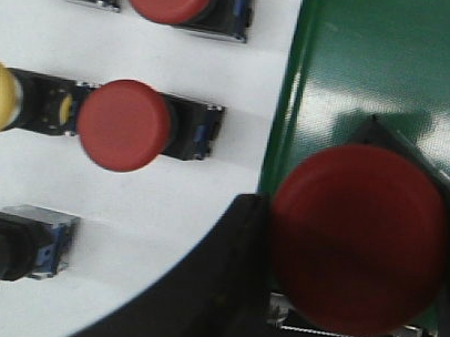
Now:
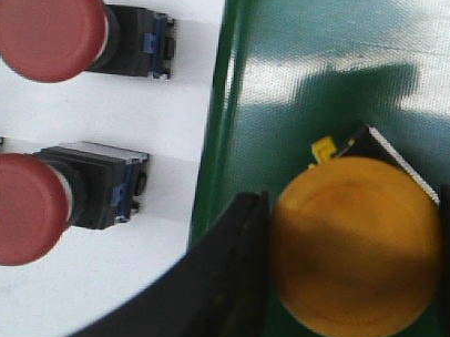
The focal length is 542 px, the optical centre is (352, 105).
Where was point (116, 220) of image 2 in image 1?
[195, 156]
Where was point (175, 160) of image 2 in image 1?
[245, 113]
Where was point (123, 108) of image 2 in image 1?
[205, 66]
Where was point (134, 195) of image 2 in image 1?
[209, 139]
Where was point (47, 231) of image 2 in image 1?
[150, 145]
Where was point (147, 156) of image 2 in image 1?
[223, 108]
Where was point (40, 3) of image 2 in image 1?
out of view
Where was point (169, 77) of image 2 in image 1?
[246, 41]
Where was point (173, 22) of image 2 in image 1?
out of view
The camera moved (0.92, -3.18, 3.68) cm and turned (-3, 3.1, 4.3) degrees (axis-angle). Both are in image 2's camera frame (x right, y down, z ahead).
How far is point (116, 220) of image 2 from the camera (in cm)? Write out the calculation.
In image 1: (195, 156)
Lens distortion: small
With the camera's turn undone = (195, 156) rotated by (3, -3.1, -4.3) degrees = (167, 141)
Shift in y = 141 - 220 = -79 px
Pixels from centre = 141 - 105 = 36 px
Depth = (focal length * move down - pixels from centre * move ahead) / shift = (542 * (-3.18) - 36 * 3.68) / (-79) = (-1723.56 - 132.48) / (-79) = -1856.04 / (-79) = 23.5 cm
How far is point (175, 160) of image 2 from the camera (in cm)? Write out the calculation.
In image 1: (245, 113)
Lens distortion: small
With the camera's turn undone = (245, 113) rotated by (3, -3.1, -4.3) degrees = (214, 94)
Shift in y = 94 - 160 = -66 px
Pixels from centre = 94 - 105 = -11 px
Depth = (focal length * move down - pixels from centre * move ahead) / shift = (542 * (-3.18) - (-11) * 3.68) / (-66) = (-1723.56 - (-40.48)) / (-66) = -1683.08 / (-66) = 25.5 cm
